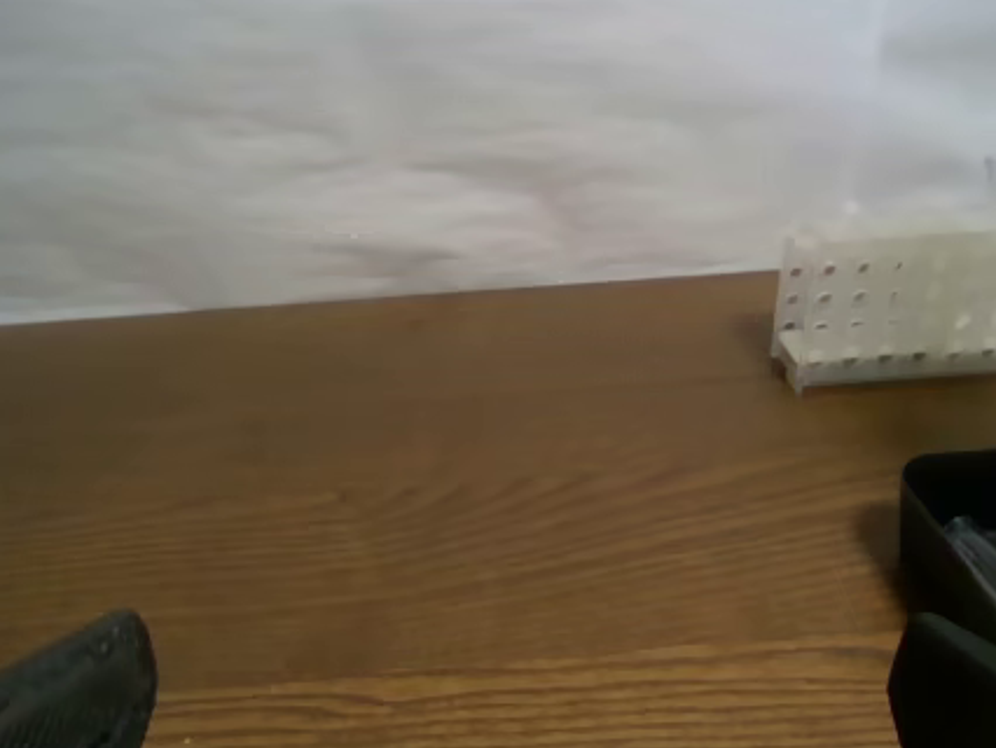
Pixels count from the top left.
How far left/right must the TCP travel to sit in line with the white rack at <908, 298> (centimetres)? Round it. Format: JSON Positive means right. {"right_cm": 21}
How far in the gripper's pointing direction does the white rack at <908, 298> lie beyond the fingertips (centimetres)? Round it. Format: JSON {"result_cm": 37}
